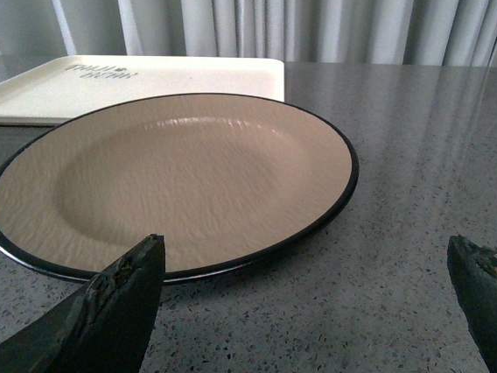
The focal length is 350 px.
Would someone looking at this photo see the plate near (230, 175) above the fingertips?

Yes.

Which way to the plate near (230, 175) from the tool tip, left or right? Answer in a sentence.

To bring the tool in line with the plate near (230, 175), nudge it left.

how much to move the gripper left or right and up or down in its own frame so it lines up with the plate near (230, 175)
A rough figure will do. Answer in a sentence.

Move the gripper 39 millimeters to the left and 67 millimeters down.

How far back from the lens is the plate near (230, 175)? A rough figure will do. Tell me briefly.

The depth of the plate near (230, 175) is 261 millimeters.

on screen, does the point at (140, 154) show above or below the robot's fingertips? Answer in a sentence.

The point at (140, 154) appears above the robot's fingertips in the 2D image.

